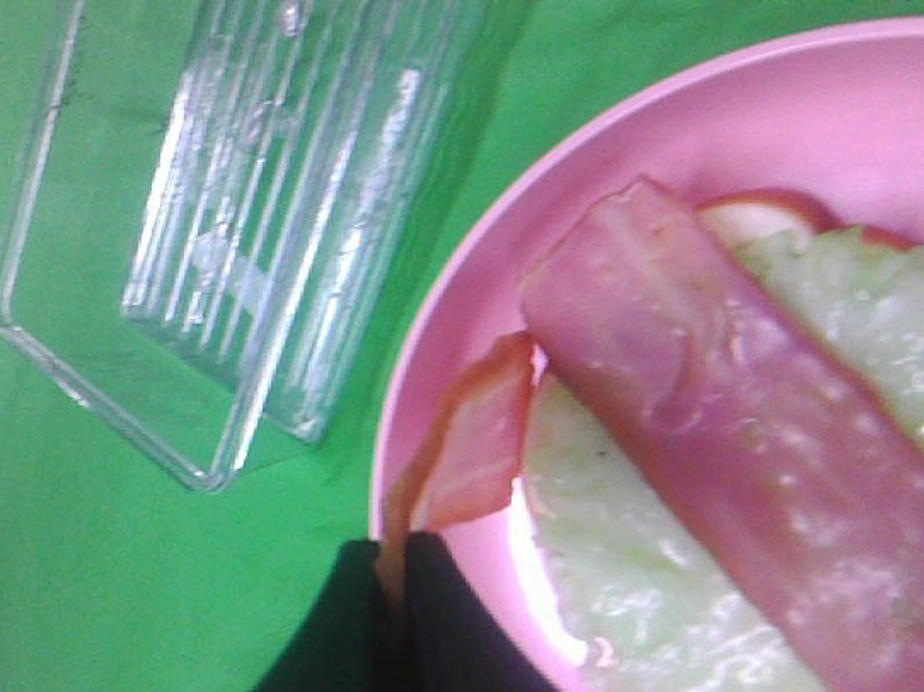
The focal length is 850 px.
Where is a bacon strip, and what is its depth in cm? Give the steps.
Pixel: (774, 452)
Edge pixels: (701, 539), (873, 394)
Size in pixels = sqrt((873 - 701)^2 + (539 - 394)^2) = 225 px
True size: about 4.3 cm
Distance from the camera = focal length * true size / size in pixels = 850 * 4.3 / 225 = 16.2 cm
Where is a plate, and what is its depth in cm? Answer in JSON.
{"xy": [815, 111], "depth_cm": 17.6}
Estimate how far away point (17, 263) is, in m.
0.310
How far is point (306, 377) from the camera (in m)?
0.277
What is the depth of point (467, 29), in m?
0.239
